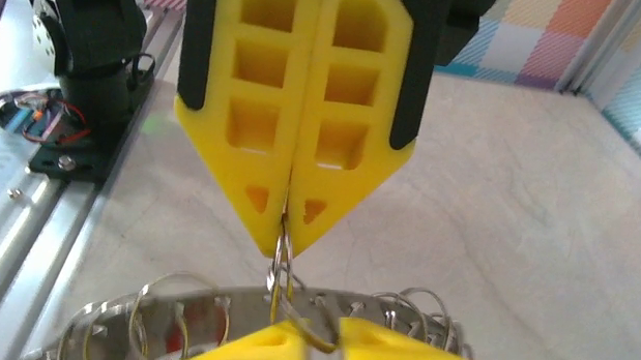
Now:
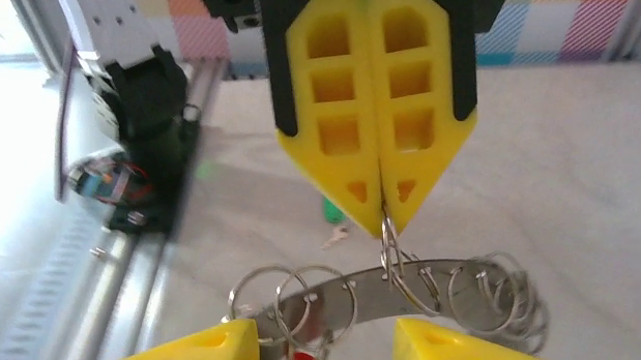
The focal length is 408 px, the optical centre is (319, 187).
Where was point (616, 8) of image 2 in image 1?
[574, 43]
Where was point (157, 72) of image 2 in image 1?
[113, 10]
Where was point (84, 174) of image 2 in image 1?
[12, 107]
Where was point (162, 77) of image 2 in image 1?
[117, 15]
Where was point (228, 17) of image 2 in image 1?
moved
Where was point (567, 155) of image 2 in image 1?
[511, 171]
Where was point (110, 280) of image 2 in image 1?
[24, 226]
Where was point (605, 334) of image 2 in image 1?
[518, 341]
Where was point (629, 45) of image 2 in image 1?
[579, 80]
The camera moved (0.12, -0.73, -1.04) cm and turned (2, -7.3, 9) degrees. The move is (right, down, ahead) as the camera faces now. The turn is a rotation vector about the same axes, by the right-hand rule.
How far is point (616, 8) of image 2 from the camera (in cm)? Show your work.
Same point in image 1: (574, 43)
Lens distortion: small
Corrected for the turn = (574, 43) rotated by (-2, 7.3, -9) degrees = (621, 2)
Disparity in y = 2 − 8 = -6 px, too small to triangulate
Depth ≈ 70.9 cm
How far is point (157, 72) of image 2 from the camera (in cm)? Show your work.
Same point in image 1: (113, 10)
Lens distortion: small
Corrected for the turn = (113, 10) rotated by (-2, 7.3, -9) degrees = (155, 64)
Disparity in y = 64 − 72 = -8 px, too small to triangulate
Depth ≈ 39.8 cm
